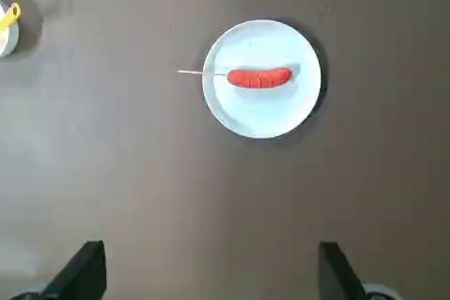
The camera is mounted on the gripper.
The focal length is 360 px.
(1) Aligning with the plate @ (258, 43). Lateral correction? Vertical correction in metres?
Solution: 0.045 m right, 0.124 m up
(2) Along the viewing direction, how far away is the plate @ (258, 43) in metres?
Solution: 0.564 m
